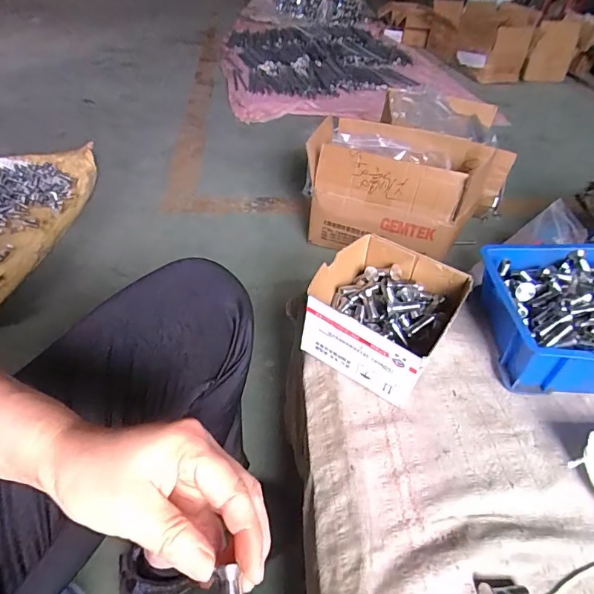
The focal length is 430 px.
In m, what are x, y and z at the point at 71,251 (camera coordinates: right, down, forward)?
(-0.581, -0.118, 1.100)

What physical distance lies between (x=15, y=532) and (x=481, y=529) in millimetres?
382

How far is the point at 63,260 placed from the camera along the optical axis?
1068mm

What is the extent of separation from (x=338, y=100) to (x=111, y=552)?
2.07 metres

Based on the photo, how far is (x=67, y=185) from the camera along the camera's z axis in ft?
4.30

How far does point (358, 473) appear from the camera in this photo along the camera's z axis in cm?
38.1

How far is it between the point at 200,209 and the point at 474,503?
1.12 meters

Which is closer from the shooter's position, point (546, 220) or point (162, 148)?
point (546, 220)

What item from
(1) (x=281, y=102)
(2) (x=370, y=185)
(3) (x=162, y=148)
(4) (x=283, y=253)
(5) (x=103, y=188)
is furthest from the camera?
(1) (x=281, y=102)

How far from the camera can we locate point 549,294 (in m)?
0.48

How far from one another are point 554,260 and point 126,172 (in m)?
1.38

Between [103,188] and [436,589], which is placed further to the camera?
[103,188]

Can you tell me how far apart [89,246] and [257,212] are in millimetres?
483

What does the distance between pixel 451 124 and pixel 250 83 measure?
1575 millimetres

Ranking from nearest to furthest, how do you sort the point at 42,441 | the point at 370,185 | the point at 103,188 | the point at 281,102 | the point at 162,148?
the point at 42,441 → the point at 370,185 → the point at 103,188 → the point at 162,148 → the point at 281,102

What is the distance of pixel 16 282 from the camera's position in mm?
978

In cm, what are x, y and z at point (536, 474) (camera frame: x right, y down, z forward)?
(22.2, 16.4, 39.6)

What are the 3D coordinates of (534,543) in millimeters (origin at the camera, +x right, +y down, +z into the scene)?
(196, 204, 352)

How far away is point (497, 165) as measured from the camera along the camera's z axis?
1.13 metres

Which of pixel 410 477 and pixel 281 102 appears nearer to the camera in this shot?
pixel 410 477

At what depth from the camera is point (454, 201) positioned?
1002mm

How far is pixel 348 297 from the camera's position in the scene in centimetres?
49.7

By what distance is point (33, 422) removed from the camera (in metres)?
0.23
